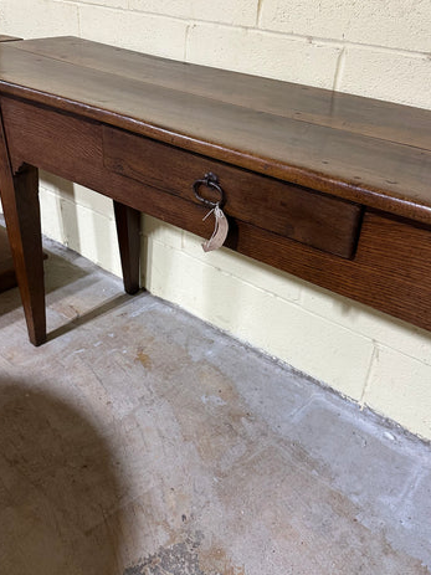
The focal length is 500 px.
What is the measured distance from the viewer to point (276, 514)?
114cm

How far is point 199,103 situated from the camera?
97 centimetres

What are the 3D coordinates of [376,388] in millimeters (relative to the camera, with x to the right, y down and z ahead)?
(445, 277, 1386)

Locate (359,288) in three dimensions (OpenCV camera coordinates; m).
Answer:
(0.21, 0.00, 0.74)

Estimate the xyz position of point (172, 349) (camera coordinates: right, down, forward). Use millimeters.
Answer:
(-140, 201, 1625)

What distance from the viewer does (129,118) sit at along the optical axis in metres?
0.85

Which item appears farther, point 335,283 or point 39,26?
point 39,26

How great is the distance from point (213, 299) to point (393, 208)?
1100mm

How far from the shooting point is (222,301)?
166cm

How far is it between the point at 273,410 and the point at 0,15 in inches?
66.9

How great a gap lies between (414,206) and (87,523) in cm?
94

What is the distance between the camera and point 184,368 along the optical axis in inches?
61.1

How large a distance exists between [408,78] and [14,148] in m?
0.91

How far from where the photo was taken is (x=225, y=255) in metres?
1.57

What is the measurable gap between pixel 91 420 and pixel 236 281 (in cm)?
60

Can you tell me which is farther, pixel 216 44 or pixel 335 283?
pixel 216 44

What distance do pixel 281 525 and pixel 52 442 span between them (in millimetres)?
602

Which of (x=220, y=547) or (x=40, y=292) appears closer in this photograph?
(x=220, y=547)

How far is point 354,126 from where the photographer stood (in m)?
0.90

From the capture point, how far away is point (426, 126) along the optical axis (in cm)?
94

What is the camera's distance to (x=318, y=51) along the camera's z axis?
1.17m

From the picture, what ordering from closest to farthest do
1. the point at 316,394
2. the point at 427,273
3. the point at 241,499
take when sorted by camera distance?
the point at 427,273, the point at 241,499, the point at 316,394

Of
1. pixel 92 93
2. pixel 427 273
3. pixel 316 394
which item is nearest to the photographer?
pixel 427 273
